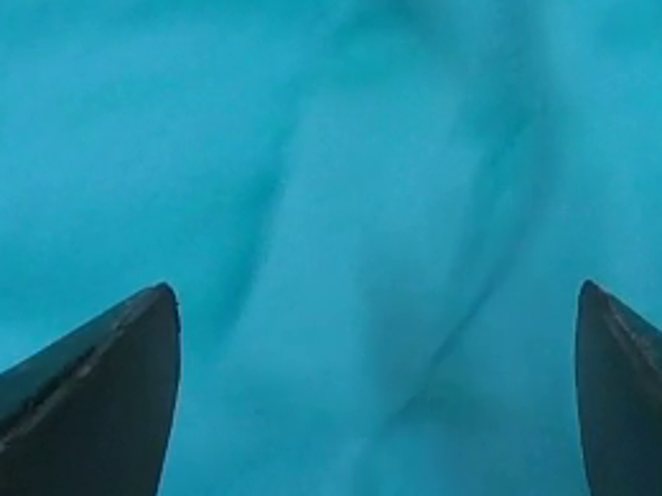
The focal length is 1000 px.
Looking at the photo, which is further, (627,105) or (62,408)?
(627,105)

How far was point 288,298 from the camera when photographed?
24.1 cm

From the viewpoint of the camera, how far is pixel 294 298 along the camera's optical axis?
0.241m

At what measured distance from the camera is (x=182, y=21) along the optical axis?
0.227 metres

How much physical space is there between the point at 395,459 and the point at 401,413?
12 millimetres

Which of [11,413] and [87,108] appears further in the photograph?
[87,108]

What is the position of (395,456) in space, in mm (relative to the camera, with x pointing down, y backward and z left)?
(51, -250, -16)

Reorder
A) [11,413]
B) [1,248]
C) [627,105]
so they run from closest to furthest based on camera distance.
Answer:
[11,413], [627,105], [1,248]

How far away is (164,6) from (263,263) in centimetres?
6.3

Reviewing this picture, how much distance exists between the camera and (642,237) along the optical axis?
0.230 meters

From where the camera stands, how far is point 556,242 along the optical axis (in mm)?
232

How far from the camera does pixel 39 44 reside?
23.0 centimetres

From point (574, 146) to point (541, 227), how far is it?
2.1 cm

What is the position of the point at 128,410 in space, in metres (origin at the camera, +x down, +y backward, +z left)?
(0.020, -0.126, 0.024)

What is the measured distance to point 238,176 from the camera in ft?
0.772

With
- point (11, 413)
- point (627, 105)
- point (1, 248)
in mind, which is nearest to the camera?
point (11, 413)

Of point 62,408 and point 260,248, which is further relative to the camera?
point 260,248

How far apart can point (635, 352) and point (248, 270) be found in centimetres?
13.9

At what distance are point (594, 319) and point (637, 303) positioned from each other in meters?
0.109

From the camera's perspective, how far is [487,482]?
9.85 inches

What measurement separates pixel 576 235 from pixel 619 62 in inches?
1.62

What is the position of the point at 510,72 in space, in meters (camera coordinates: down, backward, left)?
(-0.040, -0.223, -0.041)

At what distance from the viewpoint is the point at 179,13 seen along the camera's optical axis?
0.743 feet
